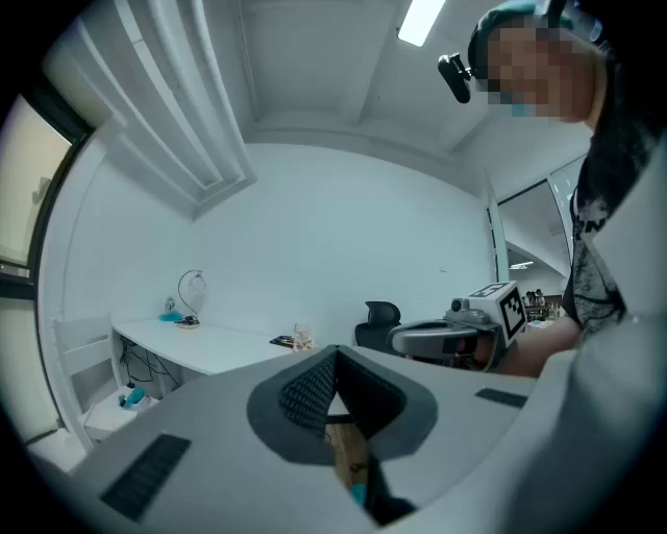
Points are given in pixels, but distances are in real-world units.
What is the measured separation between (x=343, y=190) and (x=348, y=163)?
1.118ft

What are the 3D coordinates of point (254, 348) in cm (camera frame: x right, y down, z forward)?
(-48.5, 50.0, 83.8)

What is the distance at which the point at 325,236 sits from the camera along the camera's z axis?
1.191 meters

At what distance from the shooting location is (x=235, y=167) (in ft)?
3.403

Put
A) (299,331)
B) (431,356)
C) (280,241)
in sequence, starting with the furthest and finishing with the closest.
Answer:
1. (280,241)
2. (299,331)
3. (431,356)

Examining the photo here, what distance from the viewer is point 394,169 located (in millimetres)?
1416

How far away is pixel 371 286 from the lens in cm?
118.2

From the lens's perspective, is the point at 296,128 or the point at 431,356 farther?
the point at 296,128

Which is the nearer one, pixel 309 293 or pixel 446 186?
pixel 309 293

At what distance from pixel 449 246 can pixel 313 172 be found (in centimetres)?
148.4

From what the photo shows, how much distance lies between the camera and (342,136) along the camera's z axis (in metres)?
1.494

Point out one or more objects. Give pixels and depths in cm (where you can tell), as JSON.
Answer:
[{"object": "table lamp", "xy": [196, 287], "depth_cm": 87.1}, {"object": "desk", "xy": [197, 347]}]

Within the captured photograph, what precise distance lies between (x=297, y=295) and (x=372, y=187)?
1144 millimetres

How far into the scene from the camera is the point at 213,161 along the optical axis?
0.889m

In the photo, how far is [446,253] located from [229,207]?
6.596 feet

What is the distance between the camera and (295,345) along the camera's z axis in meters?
0.845

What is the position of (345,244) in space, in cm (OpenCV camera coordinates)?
(8.6, -17.4, 120.1)

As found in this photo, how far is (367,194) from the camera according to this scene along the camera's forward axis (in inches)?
51.43
